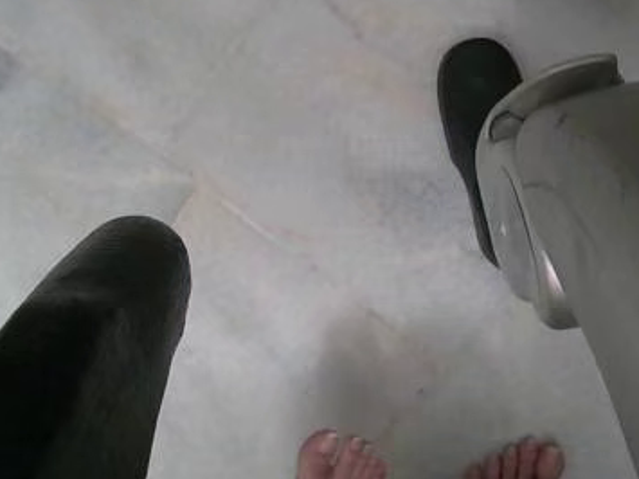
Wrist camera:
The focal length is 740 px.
the spot at [335, 227] distance from lens: 0.62 m
the spot at [355, 8] depth (from camera): 0.56 m
the spot at [67, 371] or the spot at [542, 366] in front: The spot at [67, 371]
range to the spot at [353, 343]: 0.65 m
